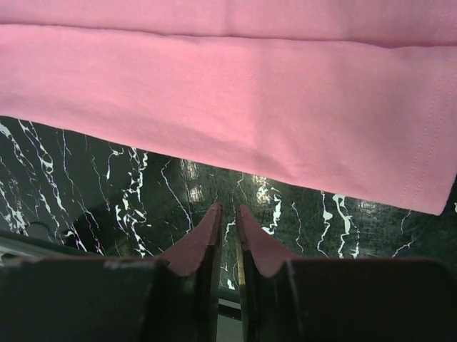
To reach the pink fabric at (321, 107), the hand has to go right.
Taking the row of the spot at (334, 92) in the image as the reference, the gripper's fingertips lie below it.
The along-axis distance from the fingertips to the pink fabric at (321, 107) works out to 0.070 m.
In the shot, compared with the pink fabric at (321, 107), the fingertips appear lower.
